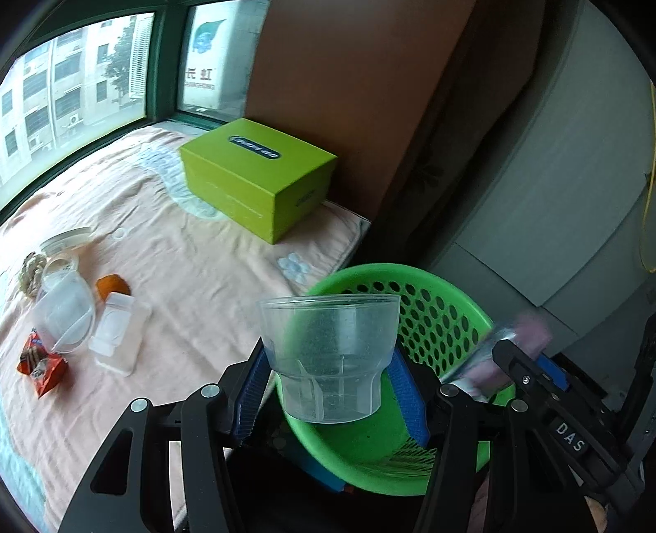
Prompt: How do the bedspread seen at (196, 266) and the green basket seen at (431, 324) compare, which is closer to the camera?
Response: The bedspread.

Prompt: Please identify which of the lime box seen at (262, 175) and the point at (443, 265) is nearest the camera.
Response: The lime box seen at (262, 175).

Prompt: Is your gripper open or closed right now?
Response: Open, around a clear cup

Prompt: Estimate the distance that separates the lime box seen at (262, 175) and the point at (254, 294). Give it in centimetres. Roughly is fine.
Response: 14 cm.

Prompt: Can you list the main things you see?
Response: Clear plastic cup, green basket, green box, clear containers, red wrapped item, small orange-brown object, pink cloth, window

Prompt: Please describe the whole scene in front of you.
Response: My gripper's jaws are around a clear plastic cup, with a perforated green basket just behind and below it. To the left, a pale pink cloth with light blue patches holds a green box, some clear plastic containers, a red wrapped item and a small orange-brown object. A window behind the cloth looks out on a pale building, and there is a brown panel and a grey surface to the right.

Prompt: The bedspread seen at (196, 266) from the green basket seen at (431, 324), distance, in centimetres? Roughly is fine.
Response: 33 cm.

